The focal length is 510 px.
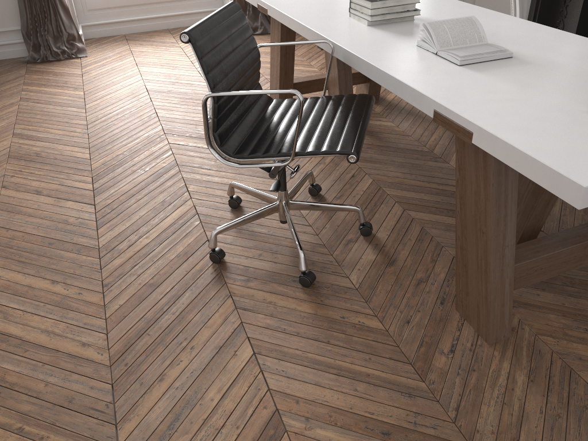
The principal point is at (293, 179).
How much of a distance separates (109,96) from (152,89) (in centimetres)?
31

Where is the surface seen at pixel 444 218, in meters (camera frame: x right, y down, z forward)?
(0.67, 0.17, 2.26)

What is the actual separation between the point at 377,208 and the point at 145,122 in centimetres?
171

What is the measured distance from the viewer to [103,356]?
5.45 ft

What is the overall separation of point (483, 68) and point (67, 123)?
2.64 meters

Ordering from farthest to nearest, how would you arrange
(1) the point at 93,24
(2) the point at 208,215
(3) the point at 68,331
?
(1) the point at 93,24
(2) the point at 208,215
(3) the point at 68,331

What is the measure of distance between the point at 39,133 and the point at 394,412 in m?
2.74

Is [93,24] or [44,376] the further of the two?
[93,24]

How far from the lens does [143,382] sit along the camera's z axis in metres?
1.57

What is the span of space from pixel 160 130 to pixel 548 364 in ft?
7.99

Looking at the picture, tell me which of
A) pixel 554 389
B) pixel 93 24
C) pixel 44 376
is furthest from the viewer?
pixel 93 24

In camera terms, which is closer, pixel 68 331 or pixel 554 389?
pixel 554 389

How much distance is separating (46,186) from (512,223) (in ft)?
7.31

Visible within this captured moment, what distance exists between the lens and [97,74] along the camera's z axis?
415 cm

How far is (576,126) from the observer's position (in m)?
1.31

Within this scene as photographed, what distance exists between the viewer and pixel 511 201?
1507 mm

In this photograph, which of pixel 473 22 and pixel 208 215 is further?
pixel 208 215

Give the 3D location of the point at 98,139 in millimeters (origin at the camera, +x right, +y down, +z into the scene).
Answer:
(-1187, -240, 3082)

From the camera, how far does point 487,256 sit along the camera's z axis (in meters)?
1.56

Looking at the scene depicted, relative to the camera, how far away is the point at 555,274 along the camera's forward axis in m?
1.74

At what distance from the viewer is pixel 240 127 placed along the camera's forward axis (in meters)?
1.90

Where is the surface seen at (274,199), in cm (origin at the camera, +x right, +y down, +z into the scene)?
(-8, 9, 216)

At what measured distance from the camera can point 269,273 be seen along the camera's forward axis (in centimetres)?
199
